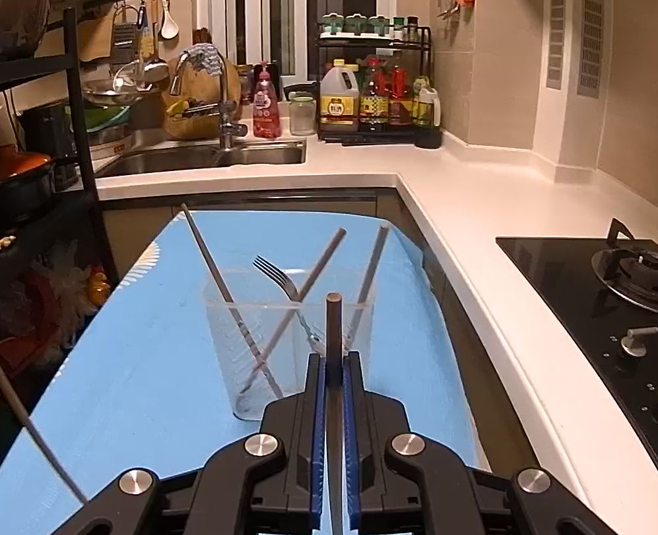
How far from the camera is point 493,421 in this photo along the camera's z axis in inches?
16.82

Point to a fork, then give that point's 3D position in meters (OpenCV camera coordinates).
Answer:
(280, 279), at (-0.044, 0.010, 0.369)

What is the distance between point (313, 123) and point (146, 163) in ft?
2.11

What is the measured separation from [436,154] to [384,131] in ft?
0.74

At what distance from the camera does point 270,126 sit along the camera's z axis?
55.33 inches

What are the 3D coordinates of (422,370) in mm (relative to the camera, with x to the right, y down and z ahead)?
(114, 125, 473)

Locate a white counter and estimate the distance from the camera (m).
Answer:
(518, 285), 0.534 m

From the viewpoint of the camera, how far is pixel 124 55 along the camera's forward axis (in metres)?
1.28

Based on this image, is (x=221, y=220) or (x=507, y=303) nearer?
(x=507, y=303)

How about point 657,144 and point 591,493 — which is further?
point 657,144

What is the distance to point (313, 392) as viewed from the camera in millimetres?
97

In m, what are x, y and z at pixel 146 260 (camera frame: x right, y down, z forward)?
(-0.346, -0.013, 0.714)

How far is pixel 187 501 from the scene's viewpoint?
0.06m

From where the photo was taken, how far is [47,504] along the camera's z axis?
27.9 cm

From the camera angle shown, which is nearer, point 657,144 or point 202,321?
point 202,321

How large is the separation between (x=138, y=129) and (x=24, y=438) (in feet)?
4.38

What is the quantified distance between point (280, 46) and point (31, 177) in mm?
1094

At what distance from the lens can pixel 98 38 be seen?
4.029 feet

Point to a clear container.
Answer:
(290, 358)

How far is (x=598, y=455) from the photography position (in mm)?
277

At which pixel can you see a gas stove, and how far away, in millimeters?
[637,272], 496 millimeters
